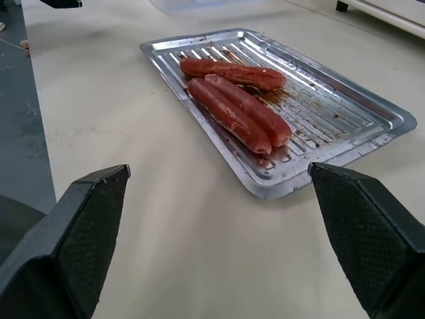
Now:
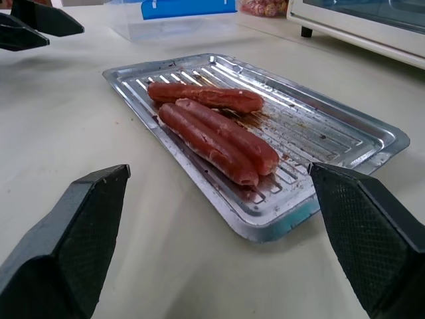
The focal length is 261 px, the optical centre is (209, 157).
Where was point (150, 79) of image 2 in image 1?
[182, 53]
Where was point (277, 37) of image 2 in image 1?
[310, 11]
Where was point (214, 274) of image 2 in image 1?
[227, 219]
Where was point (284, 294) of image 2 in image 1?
[280, 238]
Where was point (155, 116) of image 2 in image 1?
[186, 89]
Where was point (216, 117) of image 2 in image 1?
[239, 93]
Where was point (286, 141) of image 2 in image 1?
[301, 118]
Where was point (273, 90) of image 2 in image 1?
[296, 68]
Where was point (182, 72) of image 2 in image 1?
[212, 47]
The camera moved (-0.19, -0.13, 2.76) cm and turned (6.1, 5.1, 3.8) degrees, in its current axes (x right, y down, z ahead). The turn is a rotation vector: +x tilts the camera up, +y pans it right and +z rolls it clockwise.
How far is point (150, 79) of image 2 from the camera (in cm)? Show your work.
In image 1: (182, 53)
Lens distortion: small
With the camera's turn undone = (182, 53) rotated by (-6.1, -5.1, -3.8) degrees = (154, 85)
Shift in y = 85 - 79 = 6 px, too small to triangulate
Depth: about 26.3 cm
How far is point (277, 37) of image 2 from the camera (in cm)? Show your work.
In image 1: (310, 11)
Lens distortion: small
With the camera's turn undone = (310, 11) rotated by (-6.1, -5.1, -3.8) degrees = (272, 44)
Shift in y = 44 - 37 = 7 px, too small to triangulate
Depth: about 42.3 cm
